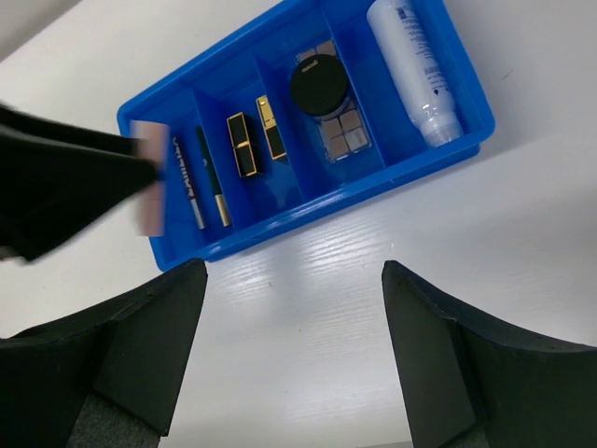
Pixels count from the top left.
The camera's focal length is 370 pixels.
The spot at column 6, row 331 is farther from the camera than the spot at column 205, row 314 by 138 mm.
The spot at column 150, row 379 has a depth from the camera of 101 mm.
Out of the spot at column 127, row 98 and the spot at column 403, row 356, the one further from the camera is the spot at column 127, row 98.
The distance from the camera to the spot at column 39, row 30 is 590 mm.
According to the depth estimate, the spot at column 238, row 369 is 446 mm from the camera.
